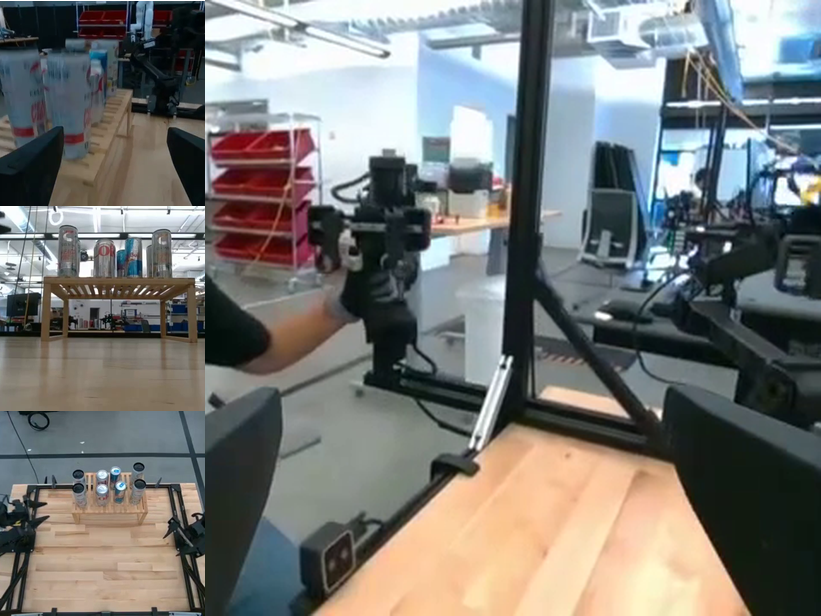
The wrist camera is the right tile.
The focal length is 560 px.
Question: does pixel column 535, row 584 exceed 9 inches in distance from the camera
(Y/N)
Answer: Y

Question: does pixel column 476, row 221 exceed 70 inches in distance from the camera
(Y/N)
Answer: Y

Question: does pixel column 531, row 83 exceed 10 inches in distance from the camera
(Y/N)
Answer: Y

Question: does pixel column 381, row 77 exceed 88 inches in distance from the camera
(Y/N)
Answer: Y

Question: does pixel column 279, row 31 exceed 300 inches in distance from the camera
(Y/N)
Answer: N

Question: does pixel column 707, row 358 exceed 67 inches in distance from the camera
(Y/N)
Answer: N

